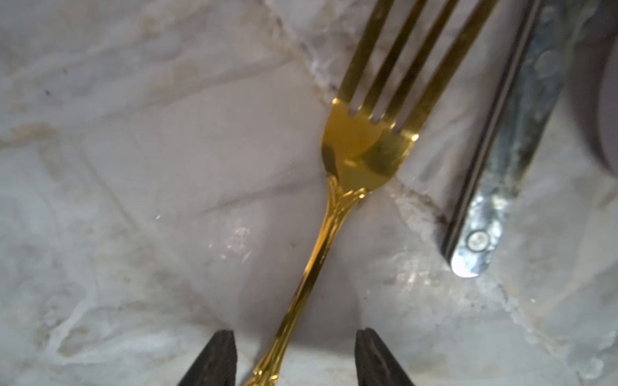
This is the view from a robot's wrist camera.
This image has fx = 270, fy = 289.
Q1. Is the surface at (x=485, y=225) farther from the camera than the surface at (x=129, y=310)?
A1. No.

Q2. Out of the surface at (x=559, y=246) and the surface at (x=17, y=364), which is closer in?
A2. The surface at (x=559, y=246).

Q3. For the surface at (x=464, y=55) and the surface at (x=96, y=322), whose distance to the camera is larger?
A3. The surface at (x=96, y=322).

